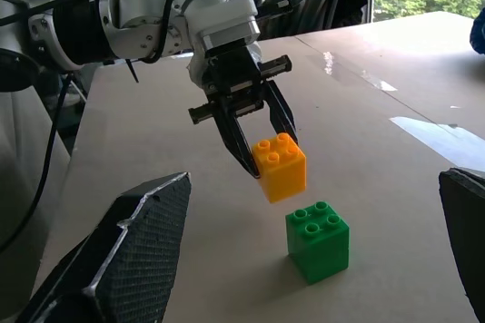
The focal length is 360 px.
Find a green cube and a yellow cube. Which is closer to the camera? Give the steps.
Green cube: pixel (317, 239), depth ≈ 21.9 cm
Yellow cube: pixel (280, 166), depth ≈ 26.5 cm
Depths: 21.9 < 26.5
Closer: green cube
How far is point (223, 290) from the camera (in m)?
0.24
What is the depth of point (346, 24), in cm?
107.4
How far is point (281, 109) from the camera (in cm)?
30.8
